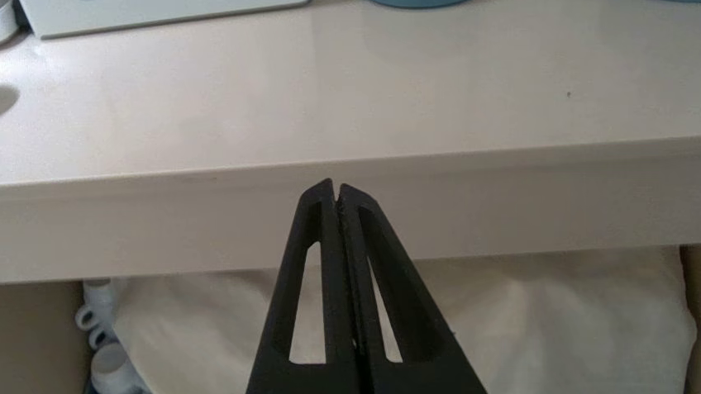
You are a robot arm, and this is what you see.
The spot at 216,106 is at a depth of 16 inches.
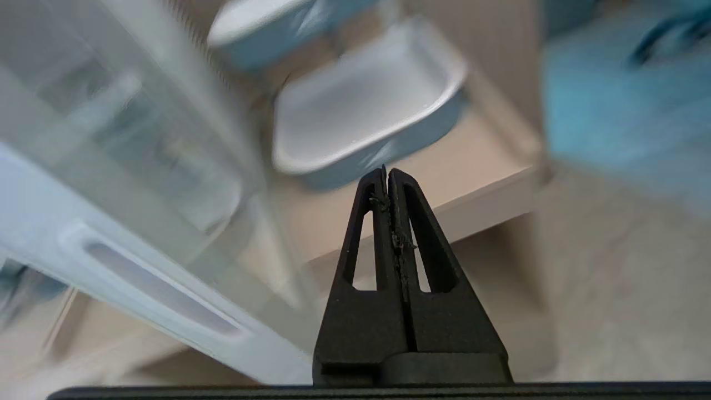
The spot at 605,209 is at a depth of 53 inches.
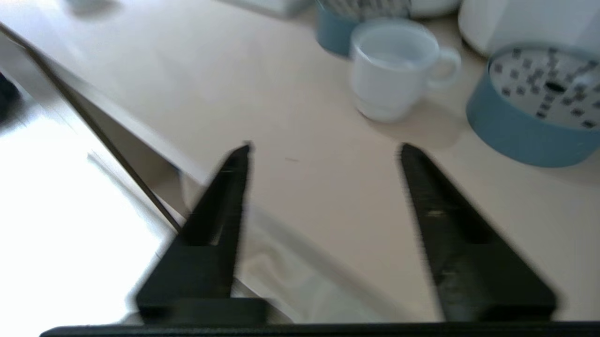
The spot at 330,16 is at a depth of 15 inches.
